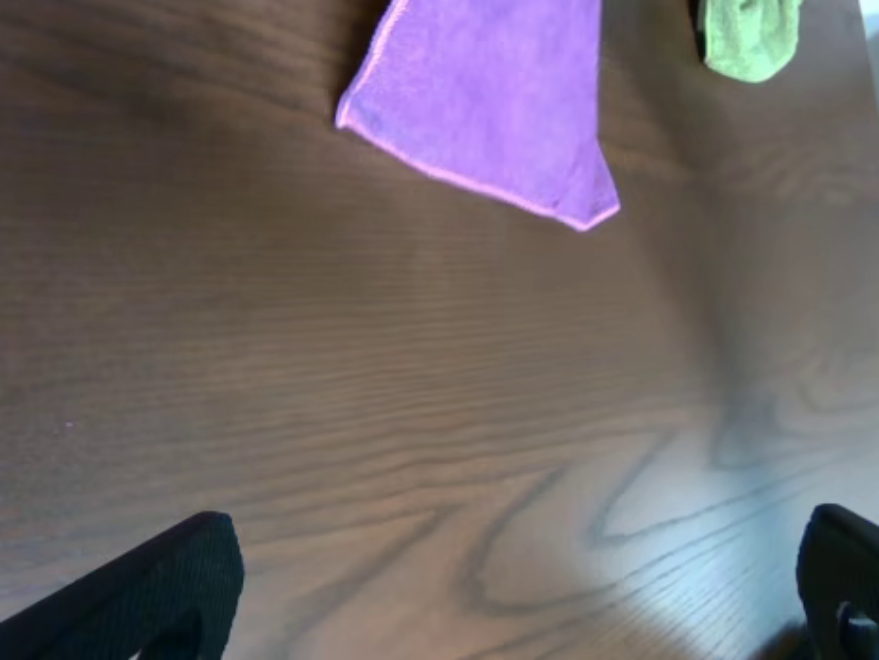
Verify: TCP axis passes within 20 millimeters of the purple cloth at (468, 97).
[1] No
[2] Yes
[1]
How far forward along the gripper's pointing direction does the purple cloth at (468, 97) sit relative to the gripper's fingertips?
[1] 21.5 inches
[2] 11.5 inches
[2]
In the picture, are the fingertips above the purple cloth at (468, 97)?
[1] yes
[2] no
[2]
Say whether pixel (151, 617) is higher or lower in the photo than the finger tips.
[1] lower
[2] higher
[1]
